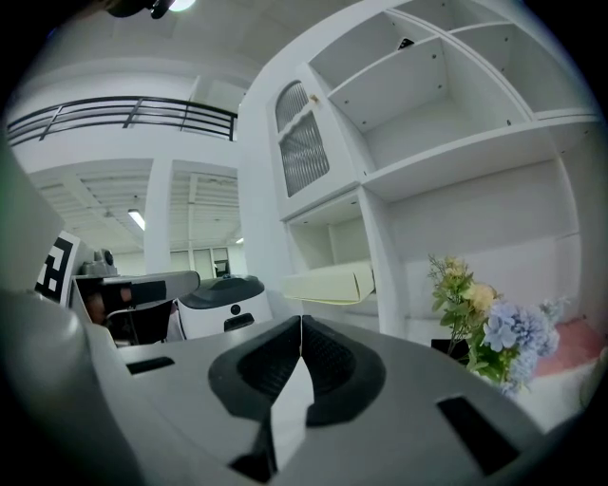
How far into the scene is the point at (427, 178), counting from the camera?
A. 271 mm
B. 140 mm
A
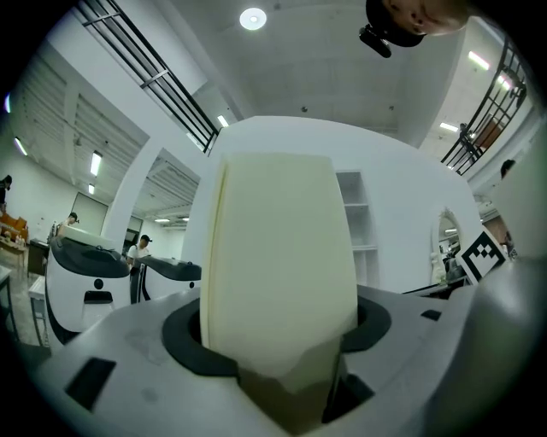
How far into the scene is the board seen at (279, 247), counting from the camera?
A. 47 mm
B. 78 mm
B
